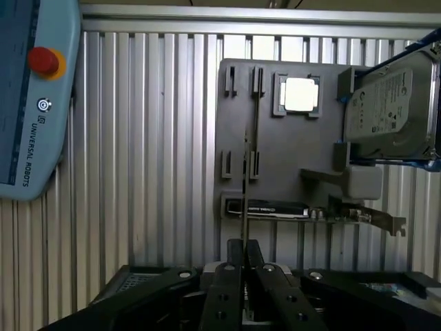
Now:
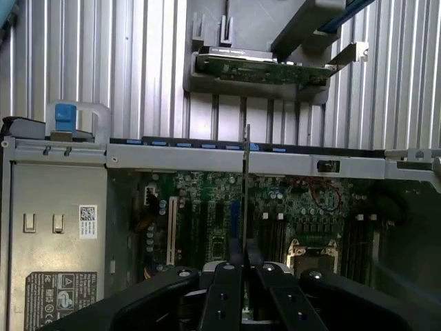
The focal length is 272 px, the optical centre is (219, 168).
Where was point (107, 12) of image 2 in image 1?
[140, 146]
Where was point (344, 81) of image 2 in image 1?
hidden
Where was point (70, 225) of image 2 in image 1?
out of view
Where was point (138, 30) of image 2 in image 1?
[169, 161]
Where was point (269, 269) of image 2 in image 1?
on the gripper
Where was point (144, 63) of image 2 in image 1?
[175, 193]
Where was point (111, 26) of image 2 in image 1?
[144, 159]
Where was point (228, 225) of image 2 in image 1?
out of view
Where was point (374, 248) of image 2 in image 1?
out of view
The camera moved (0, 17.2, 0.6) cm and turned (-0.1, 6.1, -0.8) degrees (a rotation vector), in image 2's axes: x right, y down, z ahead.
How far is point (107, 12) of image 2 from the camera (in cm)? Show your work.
Match in image 1: (140, 146)
Lens distortion: small
Without the rotation = (140, 146) rotated by (0.1, -6.1, 0.8) degrees = (108, 143)
Disparity in y = 143 - 12 = 131 px
Pixels from centre = 143 - 168 = -25 px
Depth = (focal length * move down - pixels from centre * move ahead) / disparity = (272 * 17.2 - (-25) * 0.6) / 131 = (4678.4 - (-15)) / 131 = 4693.4 / 131 = 35.8 cm
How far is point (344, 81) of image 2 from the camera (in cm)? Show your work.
Match in image 1: hidden, so can't triangulate
Depth: about 39.9 cm
